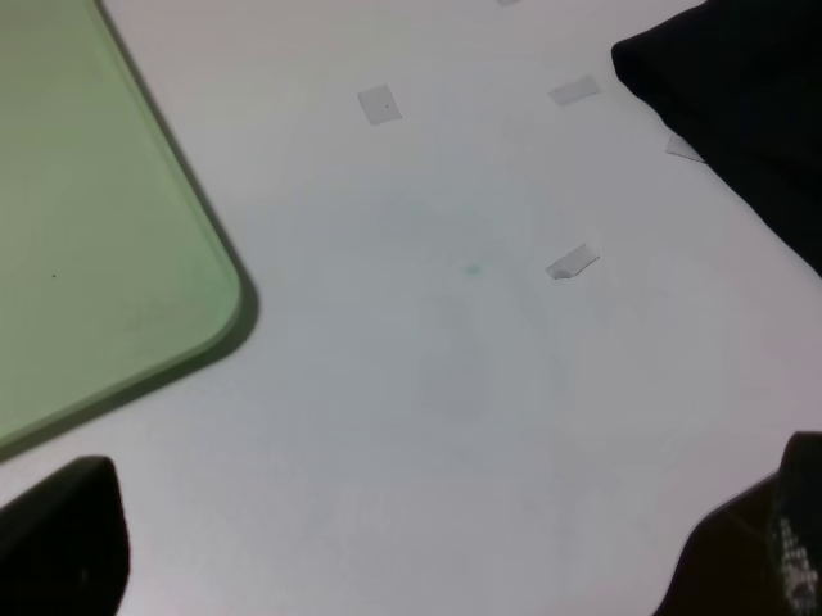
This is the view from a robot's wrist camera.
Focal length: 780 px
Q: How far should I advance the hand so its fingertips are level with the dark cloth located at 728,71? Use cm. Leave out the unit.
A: 37.9
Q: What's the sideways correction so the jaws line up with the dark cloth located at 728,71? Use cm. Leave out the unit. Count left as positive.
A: -18.2
